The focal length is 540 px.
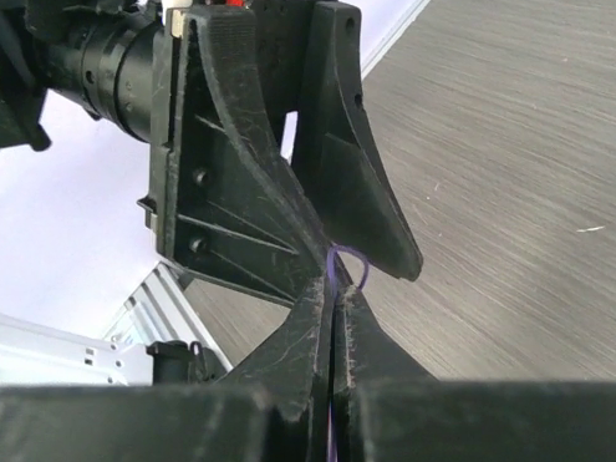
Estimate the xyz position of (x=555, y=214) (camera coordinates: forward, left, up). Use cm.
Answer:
(53.6, -25.5, 1.6)

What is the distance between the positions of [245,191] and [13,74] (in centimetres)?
13.0

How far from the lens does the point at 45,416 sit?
3.5 centimetres

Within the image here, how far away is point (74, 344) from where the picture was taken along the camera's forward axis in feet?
1.673

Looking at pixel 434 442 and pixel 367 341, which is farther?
pixel 367 341

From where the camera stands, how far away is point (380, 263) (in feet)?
0.781

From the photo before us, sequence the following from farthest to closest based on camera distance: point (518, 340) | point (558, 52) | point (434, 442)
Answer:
point (558, 52), point (518, 340), point (434, 442)

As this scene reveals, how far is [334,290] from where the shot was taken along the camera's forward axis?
0.138 metres

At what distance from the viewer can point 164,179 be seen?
20.7 centimetres

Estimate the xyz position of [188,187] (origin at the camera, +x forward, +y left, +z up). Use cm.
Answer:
(20.5, 4.4, 1.6)

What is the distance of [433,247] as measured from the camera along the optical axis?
60.5 cm

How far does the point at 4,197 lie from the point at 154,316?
26.0cm

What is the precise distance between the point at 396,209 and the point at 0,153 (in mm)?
627

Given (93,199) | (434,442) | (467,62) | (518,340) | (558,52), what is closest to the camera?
(434,442)

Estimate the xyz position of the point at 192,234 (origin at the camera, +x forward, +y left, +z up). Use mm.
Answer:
(215, 45, -2)

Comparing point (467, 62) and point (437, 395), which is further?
point (467, 62)

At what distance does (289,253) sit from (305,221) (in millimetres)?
16

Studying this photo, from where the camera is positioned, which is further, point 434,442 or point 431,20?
point 431,20

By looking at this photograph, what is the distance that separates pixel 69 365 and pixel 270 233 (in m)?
0.370

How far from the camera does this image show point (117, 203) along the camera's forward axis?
0.805 m

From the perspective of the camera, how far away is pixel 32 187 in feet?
2.396

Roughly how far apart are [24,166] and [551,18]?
70.0 centimetres

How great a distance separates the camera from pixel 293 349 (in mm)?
97
